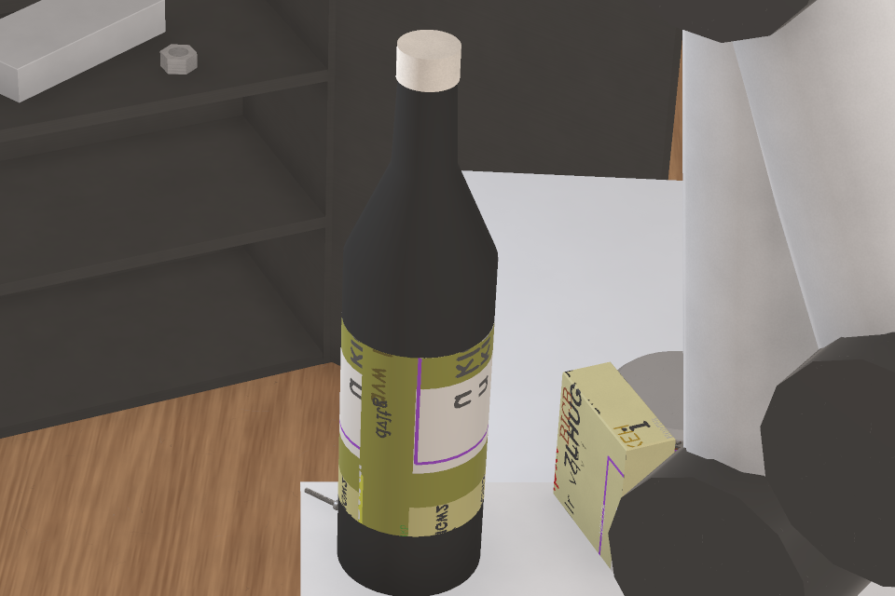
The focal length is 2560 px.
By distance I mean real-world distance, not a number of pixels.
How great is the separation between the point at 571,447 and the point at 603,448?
1.62 inches

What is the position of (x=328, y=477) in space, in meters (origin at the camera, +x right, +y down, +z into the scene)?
(-0.121, 0.183, 2.617)

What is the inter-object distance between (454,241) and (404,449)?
0.12m

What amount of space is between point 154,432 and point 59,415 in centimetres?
10.0

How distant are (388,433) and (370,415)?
0.01 m

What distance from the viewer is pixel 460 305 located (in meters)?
1.23

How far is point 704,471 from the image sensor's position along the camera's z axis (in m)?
1.06

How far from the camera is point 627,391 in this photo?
134.3cm

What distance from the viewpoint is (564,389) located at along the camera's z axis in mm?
1359

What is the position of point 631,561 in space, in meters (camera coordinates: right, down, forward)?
(0.079, 0.114, 1.105)

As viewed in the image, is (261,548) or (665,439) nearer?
(665,439)

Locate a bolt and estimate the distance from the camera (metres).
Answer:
[322, 497], 1.385 metres

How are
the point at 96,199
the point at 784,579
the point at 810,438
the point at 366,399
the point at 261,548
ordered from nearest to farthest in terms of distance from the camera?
the point at 810,438 → the point at 784,579 → the point at 366,399 → the point at 261,548 → the point at 96,199

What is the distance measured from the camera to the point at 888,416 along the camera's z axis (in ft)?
3.13

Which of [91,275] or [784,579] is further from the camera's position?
[91,275]

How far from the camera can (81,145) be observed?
9.146ft

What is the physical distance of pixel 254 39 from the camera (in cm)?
263.7

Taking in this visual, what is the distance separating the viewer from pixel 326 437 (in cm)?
267.4
